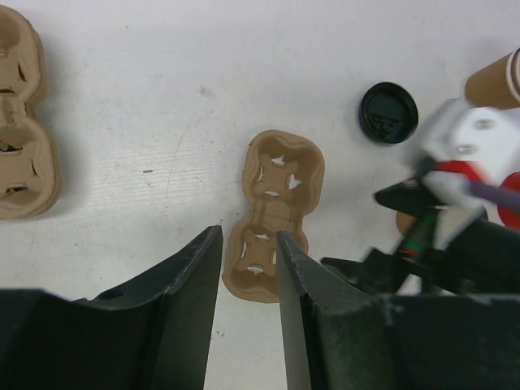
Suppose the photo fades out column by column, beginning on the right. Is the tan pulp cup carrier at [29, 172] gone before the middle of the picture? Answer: no
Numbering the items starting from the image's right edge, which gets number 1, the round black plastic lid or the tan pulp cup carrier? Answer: the round black plastic lid
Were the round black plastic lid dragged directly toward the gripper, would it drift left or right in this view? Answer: left
